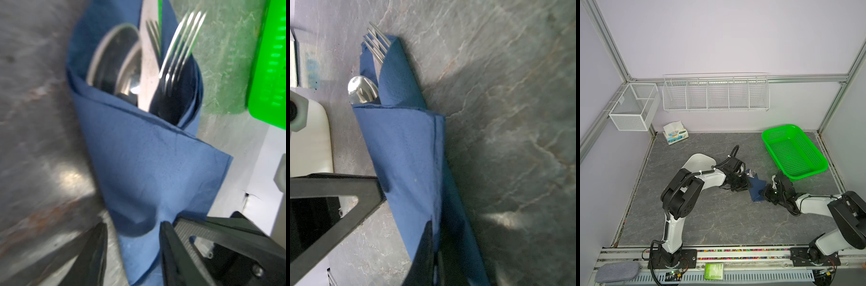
jaws-to-cutlery seen at (146, 62) translation = right: 0.009 metres, up: 0.084 metres, forward: 0.024 metres
